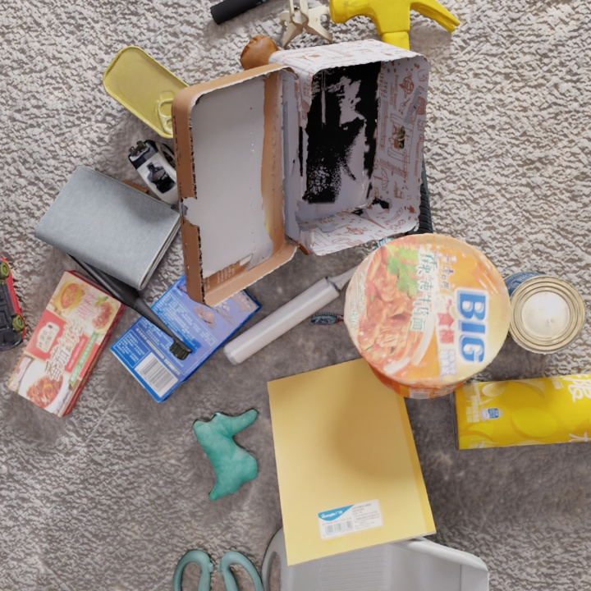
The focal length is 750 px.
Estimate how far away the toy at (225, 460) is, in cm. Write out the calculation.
Edges: (218, 412), (218, 498)
Actual size: about 9.6 cm
Size in pixels = 498 - 412 = 86 px
Depth = focal length * actual size / size in pixels = 750 * 9.6 / 86 = 83.7 cm
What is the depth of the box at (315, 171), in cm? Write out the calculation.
Edges: (419, 54), (194, 300)
Actual size: about 29.2 cm
Size in pixels = sqrt((419 - 194)^2 + (300 - 54)^2) = 333 px
Depth = focal length * actual size / size in pixels = 750 * 29.2 / 333 = 65.8 cm
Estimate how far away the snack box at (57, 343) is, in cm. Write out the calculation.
Edges: (97, 285), (35, 403)
Actual size: about 15.0 cm
Size in pixels = sqrt((97 - 35)^2 + (403 - 285)^2) = 133 px
Depth = focal length * actual size / size in pixels = 750 * 15.0 / 133 = 84.6 cm
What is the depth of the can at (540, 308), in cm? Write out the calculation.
Edges: (510, 312), (585, 312)
Actual size: about 7.4 cm
Size in pixels = 585 - 510 = 75 px
Depth = focal length * actual size / size in pixels = 750 * 7.4 / 75 = 74.0 cm
